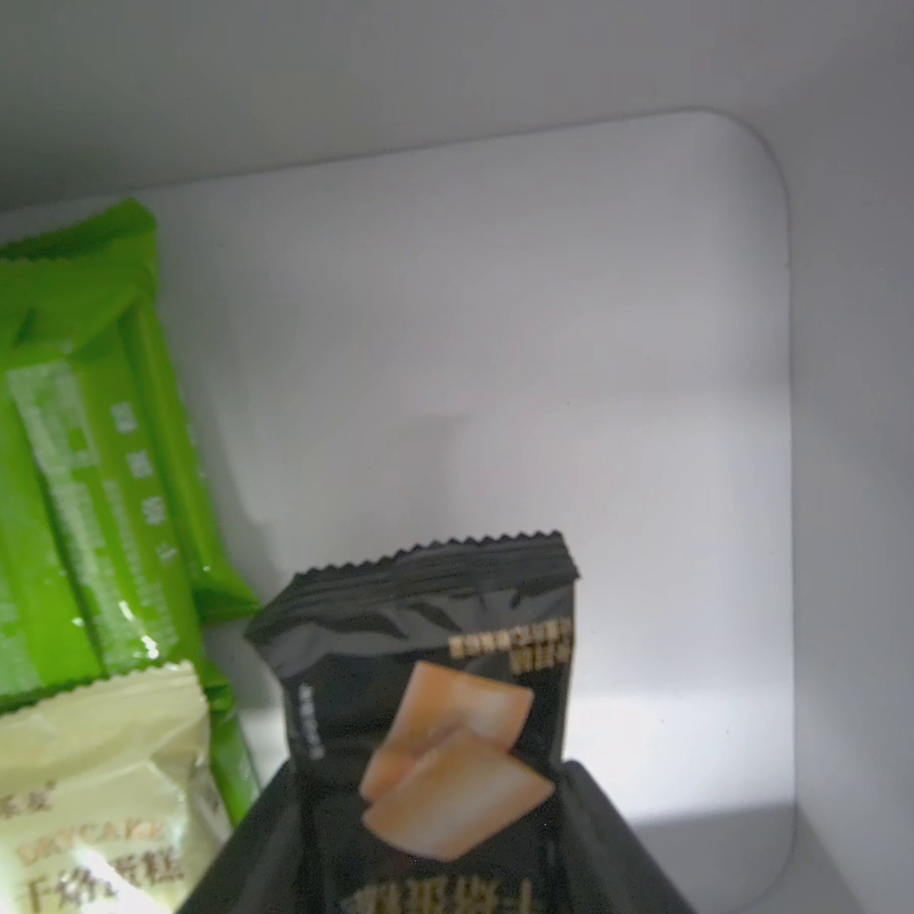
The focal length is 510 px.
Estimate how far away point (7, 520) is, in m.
0.08
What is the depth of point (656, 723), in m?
0.12
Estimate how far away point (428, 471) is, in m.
0.11
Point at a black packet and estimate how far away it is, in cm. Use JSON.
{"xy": [416, 649], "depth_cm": 6.8}
